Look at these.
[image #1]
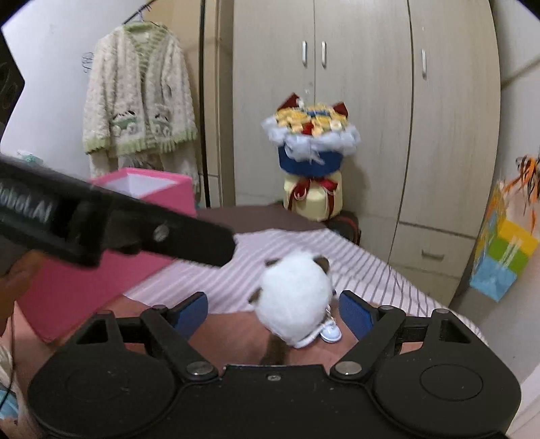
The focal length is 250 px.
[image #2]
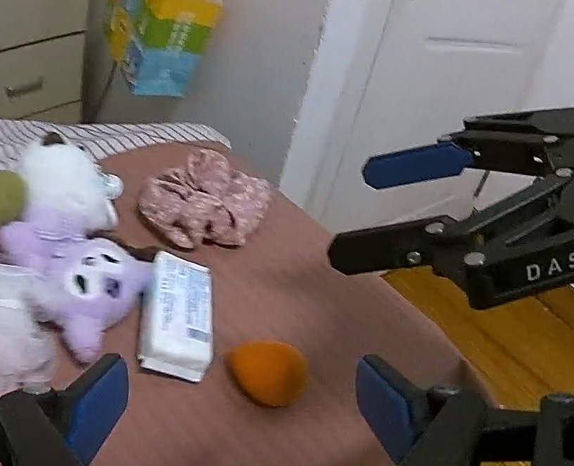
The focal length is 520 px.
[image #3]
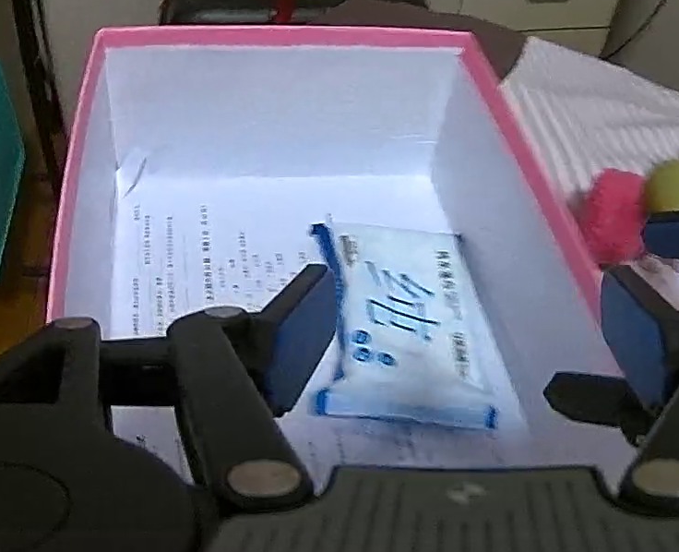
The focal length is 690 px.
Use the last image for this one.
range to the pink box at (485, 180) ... 35.2 cm
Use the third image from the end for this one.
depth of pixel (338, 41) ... 66.5 cm
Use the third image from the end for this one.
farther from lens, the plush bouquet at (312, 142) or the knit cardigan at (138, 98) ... the knit cardigan
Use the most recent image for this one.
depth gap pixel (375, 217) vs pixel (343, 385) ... 9.6 cm
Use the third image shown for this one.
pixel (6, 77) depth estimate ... 115.2 cm
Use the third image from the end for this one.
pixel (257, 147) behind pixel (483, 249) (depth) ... 53.0 cm
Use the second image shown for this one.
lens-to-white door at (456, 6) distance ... 92.4 cm
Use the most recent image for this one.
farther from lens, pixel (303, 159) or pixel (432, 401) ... pixel (303, 159)
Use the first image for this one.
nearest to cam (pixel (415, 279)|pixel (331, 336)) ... pixel (331, 336)
